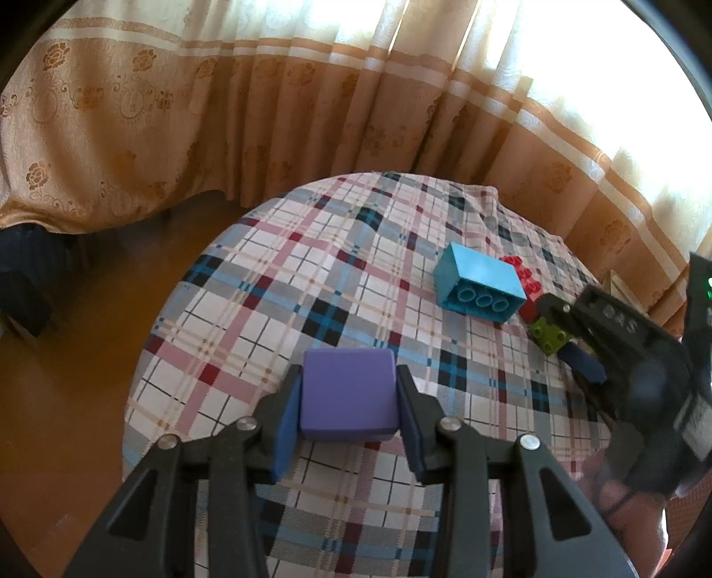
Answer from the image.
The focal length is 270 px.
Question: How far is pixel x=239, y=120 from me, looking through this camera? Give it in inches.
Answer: about 30.7 inches

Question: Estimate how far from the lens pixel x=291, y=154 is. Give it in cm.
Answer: about 76.3 centimetres

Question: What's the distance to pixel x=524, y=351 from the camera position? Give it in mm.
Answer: about 179 millimetres

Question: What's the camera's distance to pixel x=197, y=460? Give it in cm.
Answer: about 6.2 centimetres

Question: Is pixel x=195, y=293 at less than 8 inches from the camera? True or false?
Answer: true

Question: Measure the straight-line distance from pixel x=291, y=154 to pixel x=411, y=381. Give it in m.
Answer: about 0.859 metres

